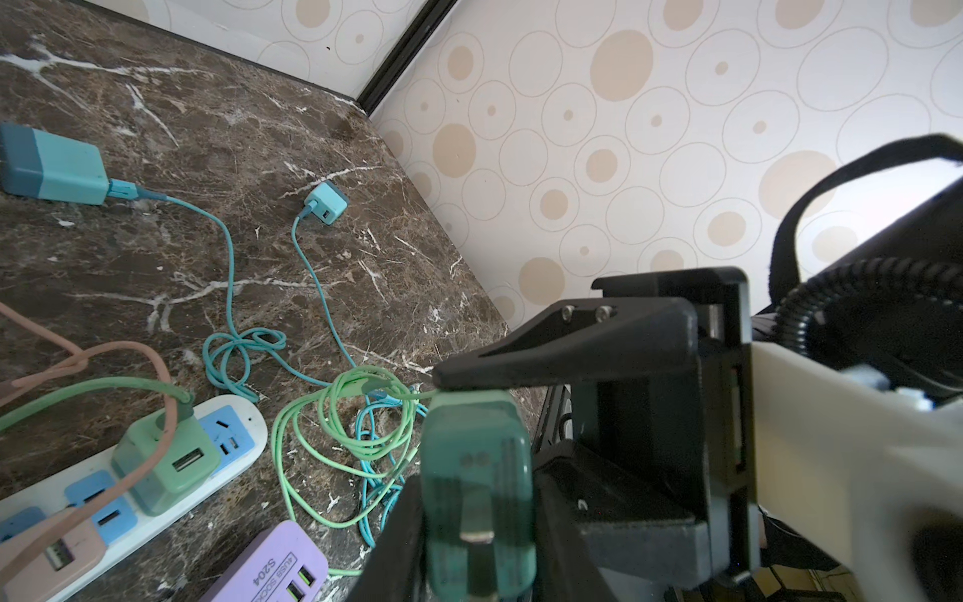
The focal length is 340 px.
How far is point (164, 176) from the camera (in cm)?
31.6
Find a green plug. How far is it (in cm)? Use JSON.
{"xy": [477, 469], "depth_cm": 7.8}
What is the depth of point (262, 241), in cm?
36.2
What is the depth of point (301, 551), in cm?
22.7
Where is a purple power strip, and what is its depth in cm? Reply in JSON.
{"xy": [265, 560], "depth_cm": 21.1}
